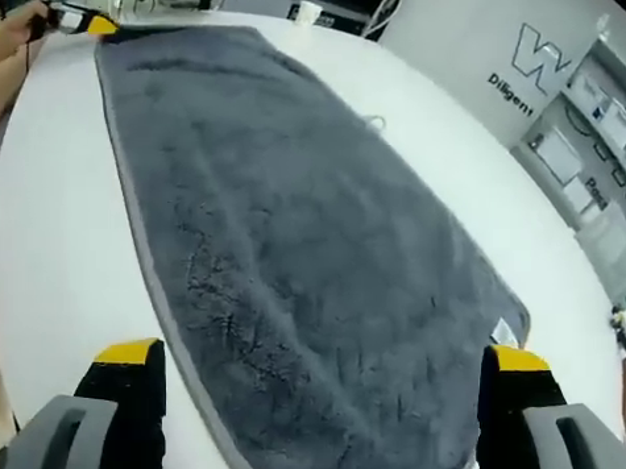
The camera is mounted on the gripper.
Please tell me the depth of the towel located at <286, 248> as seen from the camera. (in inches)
about 8.1 in
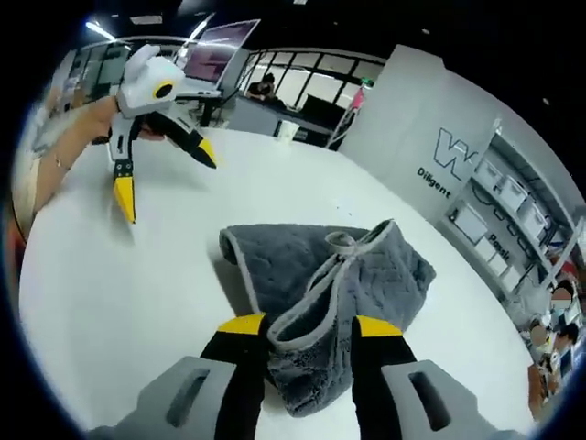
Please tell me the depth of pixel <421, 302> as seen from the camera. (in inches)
about 8.1 in
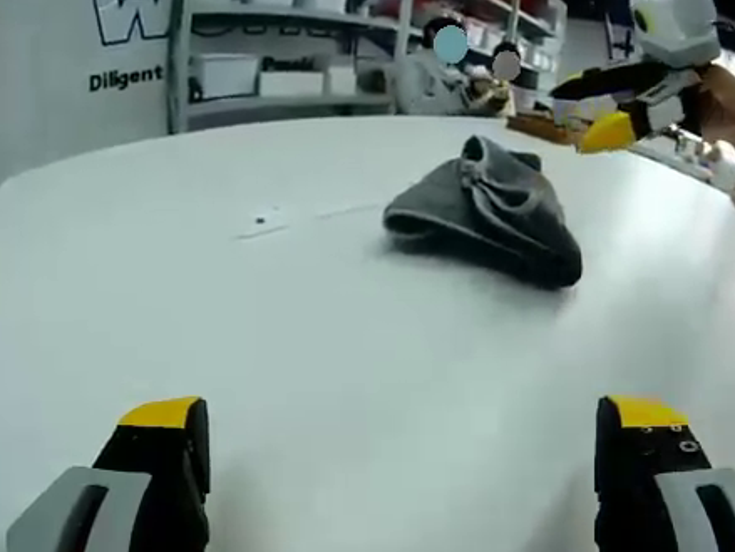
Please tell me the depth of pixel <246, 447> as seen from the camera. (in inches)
about 5.9 in
